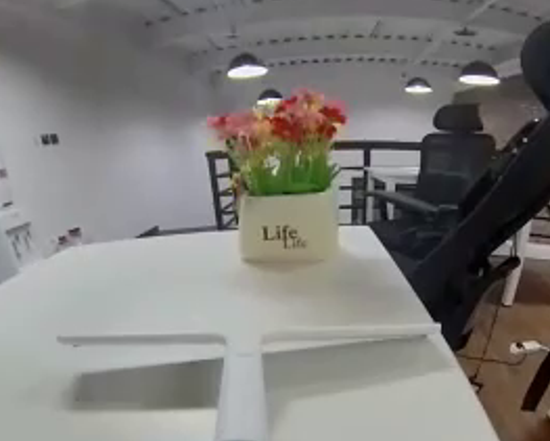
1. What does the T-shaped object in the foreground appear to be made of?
The T-shaped object appears to be made mainly of plastic.
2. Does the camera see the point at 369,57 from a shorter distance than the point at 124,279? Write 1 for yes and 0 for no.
0
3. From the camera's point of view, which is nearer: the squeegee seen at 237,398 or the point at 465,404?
squeegee seen at 237,398
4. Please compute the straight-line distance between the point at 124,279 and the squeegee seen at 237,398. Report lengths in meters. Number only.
0.331
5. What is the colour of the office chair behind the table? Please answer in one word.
Black
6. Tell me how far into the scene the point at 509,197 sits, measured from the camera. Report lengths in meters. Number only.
0.483
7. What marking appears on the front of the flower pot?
The word "Life" is printed twice in dark lettering on the front of the pot.
